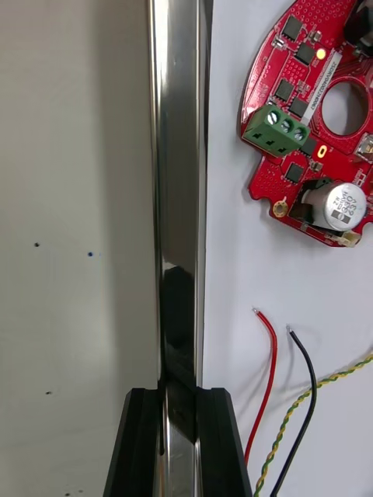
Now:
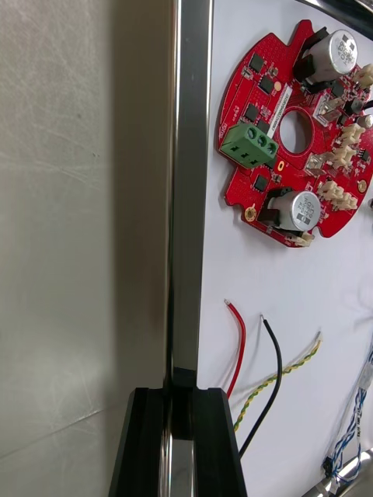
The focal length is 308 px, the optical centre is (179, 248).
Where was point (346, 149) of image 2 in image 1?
out of view
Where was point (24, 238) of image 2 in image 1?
out of view
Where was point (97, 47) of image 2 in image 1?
out of view
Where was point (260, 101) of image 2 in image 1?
moved
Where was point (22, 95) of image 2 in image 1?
out of view
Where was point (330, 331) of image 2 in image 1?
out of view
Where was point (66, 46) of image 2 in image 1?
out of view
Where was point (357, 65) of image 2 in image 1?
out of view
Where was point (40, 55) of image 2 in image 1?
out of view
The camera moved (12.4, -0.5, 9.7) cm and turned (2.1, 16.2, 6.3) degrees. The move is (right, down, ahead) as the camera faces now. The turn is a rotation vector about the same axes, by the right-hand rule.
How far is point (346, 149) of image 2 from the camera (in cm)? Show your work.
In image 1: out of view, so can't triangulate
Depth by eye ≈ 13.0 cm
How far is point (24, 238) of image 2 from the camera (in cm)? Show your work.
In image 1: out of view, so can't triangulate
Depth by eye ≈ 9.3 cm
